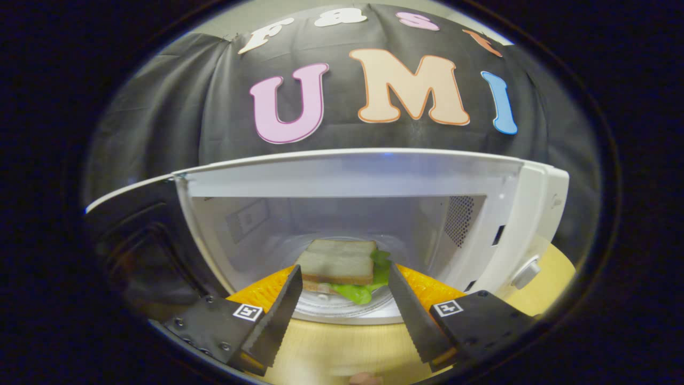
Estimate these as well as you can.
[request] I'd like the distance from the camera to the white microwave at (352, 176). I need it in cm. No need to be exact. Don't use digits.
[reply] eleven centimetres
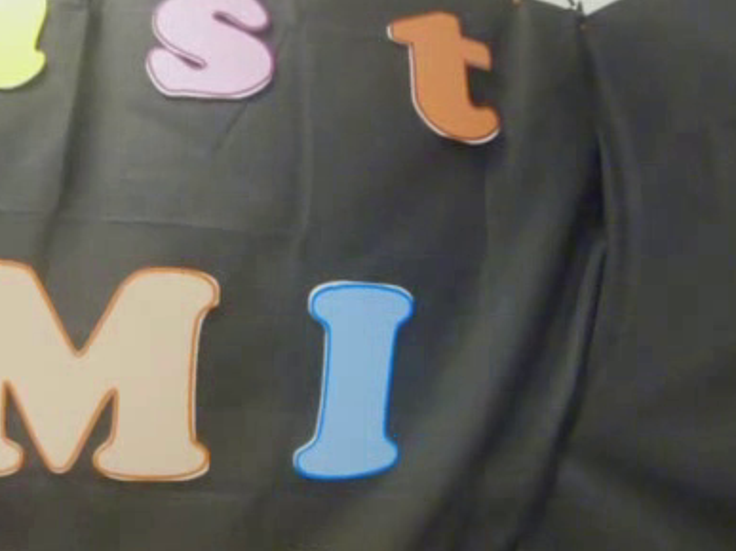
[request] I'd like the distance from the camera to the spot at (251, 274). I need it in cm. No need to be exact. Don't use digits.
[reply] eighty-six centimetres
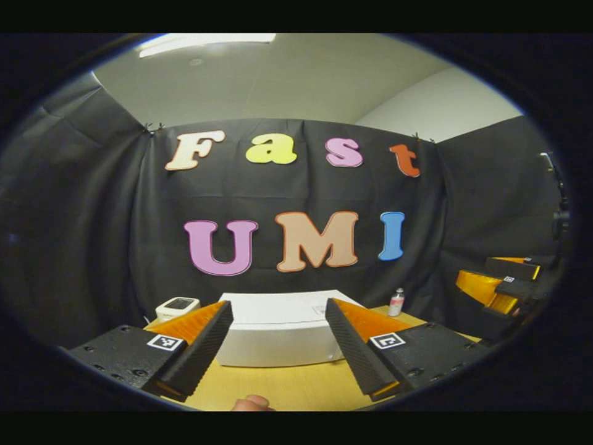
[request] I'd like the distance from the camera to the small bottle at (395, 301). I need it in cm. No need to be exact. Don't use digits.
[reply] sixty-four centimetres
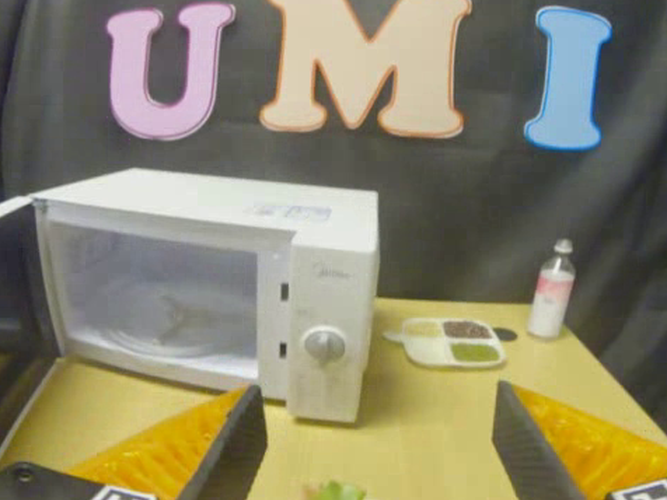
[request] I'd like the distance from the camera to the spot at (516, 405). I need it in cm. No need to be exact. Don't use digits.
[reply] thirteen centimetres
